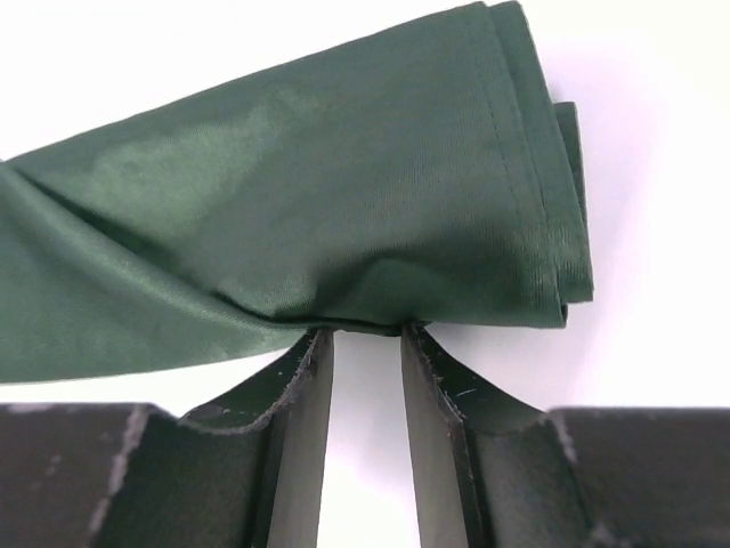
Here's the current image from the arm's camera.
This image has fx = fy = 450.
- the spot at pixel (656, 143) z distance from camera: 139 mm
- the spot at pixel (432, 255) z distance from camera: 129 mm
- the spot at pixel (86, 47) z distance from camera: 175 mm
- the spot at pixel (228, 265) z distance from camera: 144 mm
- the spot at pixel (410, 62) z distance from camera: 127 mm
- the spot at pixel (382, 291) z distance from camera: 137 mm
